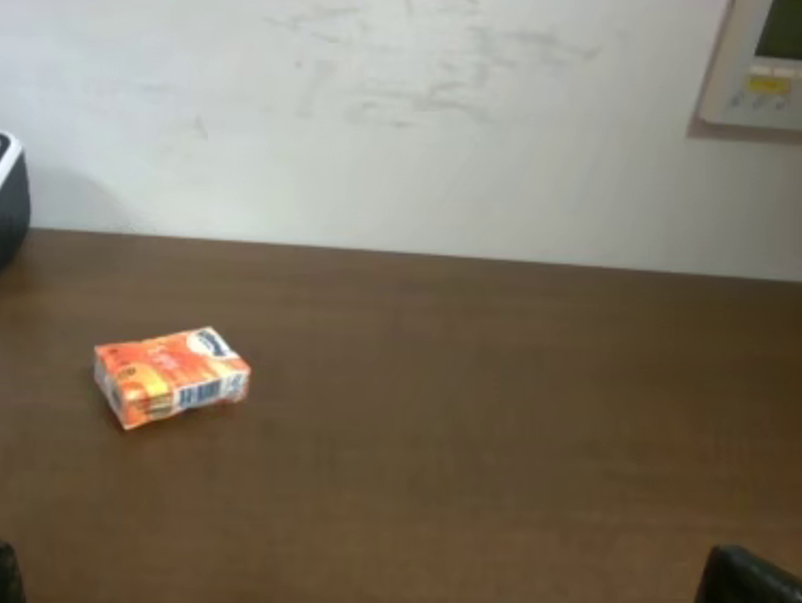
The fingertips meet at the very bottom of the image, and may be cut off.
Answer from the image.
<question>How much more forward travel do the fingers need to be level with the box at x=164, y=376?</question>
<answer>266 mm.</answer>
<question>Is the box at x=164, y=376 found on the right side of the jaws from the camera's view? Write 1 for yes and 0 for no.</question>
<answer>0</answer>
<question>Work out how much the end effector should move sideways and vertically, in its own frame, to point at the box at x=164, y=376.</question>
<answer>Left: 108 mm, down: 116 mm.</answer>
